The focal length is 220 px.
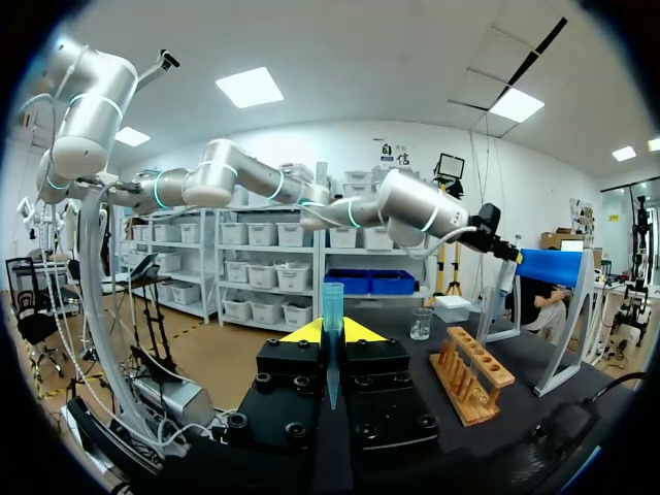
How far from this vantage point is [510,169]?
230.1 cm

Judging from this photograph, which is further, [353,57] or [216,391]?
[353,57]

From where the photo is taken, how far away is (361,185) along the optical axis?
211.4 centimetres

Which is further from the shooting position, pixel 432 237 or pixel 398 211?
pixel 432 237

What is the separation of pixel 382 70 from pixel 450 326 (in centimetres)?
216.3

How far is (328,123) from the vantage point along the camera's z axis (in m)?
2.618

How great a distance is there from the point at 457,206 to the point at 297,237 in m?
1.839

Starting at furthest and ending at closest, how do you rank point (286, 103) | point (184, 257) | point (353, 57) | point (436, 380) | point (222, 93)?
point (184, 257)
point (286, 103)
point (222, 93)
point (353, 57)
point (436, 380)

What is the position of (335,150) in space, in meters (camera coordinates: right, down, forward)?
(0.016, -1.150, 2.600)

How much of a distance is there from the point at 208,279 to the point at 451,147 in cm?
358.0

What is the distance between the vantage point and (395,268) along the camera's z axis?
250.0cm

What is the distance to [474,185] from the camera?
2378 millimetres

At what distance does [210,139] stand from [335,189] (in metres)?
2.237

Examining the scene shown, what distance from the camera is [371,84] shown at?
182.9cm

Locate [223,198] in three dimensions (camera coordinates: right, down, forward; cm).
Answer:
(-29.3, -11.1, 51.4)

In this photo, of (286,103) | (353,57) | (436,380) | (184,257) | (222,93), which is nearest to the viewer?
(436,380)

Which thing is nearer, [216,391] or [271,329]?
[216,391]

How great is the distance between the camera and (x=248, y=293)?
248.5 cm

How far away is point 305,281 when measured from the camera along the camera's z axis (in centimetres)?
204.5

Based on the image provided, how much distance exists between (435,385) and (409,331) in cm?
28.8

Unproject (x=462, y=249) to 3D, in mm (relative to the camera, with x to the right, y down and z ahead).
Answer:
(1596, 104, 2381)

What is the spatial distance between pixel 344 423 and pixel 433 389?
185 mm

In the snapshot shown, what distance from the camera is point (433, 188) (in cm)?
40.4
